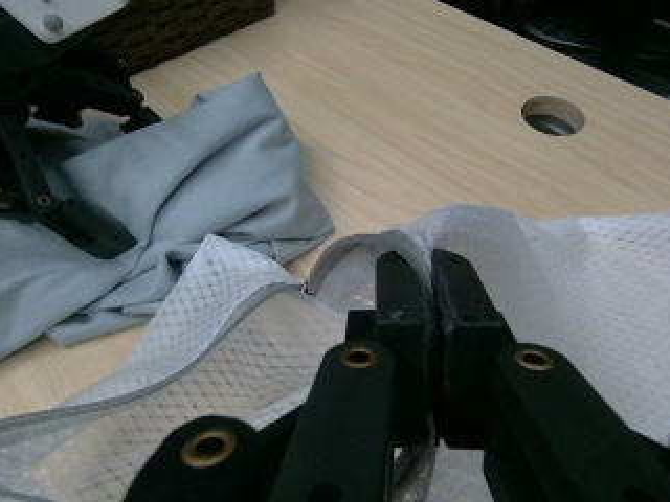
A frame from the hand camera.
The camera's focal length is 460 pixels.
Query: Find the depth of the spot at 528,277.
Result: about 24.8 cm
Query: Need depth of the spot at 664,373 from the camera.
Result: about 22.5 cm
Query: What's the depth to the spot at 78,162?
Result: about 25.3 cm
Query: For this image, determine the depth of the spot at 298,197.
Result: about 26.4 cm
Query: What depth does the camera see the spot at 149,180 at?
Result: about 25.6 cm
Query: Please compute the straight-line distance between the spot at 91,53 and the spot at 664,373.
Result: about 36.4 cm
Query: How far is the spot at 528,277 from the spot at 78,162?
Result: about 25.3 cm
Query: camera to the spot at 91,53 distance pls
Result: about 27.4 cm
